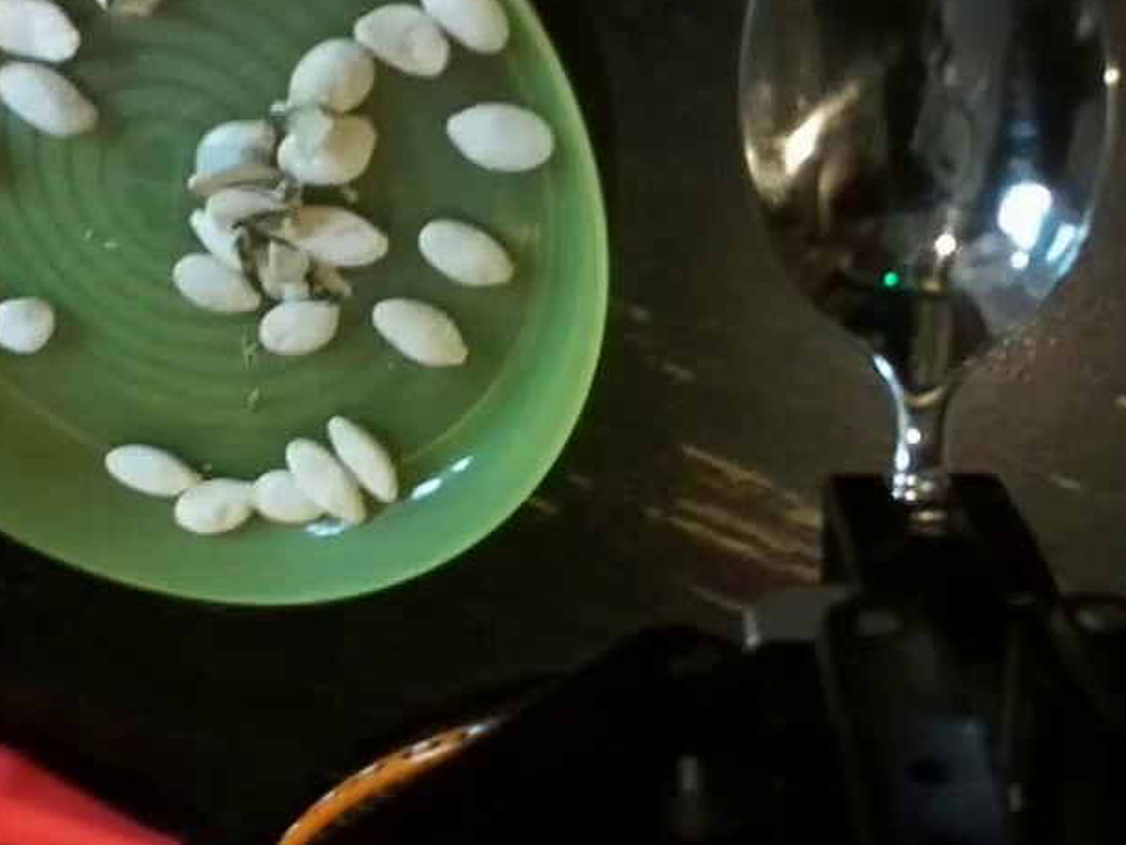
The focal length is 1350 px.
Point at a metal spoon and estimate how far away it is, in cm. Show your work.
Location: (926, 61)
Opposite edges: (748, 162), (1112, 84)
Span in the image = √((1112 - 748)² + (162 - 84)²) = 372 px
True span ≈ 4.1 cm
Depth = focal length · true span / span in the image = 1350 · 4.1 / 372 = 14.9 cm
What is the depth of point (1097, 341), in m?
0.269
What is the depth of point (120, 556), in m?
0.315
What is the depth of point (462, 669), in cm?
34.4
